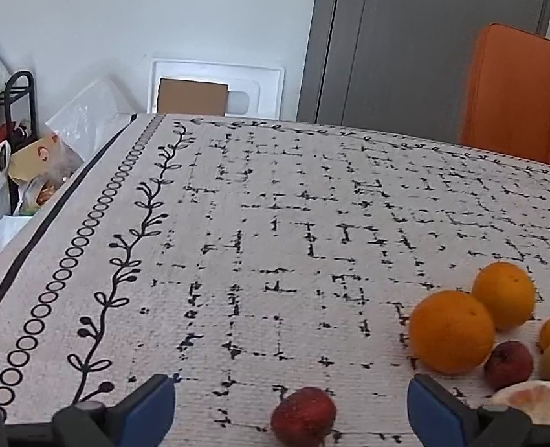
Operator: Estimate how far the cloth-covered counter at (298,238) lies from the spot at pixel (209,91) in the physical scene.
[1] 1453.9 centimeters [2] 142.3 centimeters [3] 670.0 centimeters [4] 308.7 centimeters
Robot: [2] 142.3 centimeters
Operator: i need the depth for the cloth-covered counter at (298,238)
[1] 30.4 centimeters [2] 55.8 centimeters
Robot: [1] 30.4 centimeters
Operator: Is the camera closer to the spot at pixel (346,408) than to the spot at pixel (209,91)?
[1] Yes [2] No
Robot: [1] Yes
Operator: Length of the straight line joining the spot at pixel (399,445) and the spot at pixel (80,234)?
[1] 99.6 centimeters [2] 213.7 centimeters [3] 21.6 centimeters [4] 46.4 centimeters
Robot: [3] 21.6 centimeters
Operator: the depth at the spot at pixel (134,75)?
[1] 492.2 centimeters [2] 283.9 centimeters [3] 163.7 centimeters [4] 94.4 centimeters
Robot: [3] 163.7 centimeters
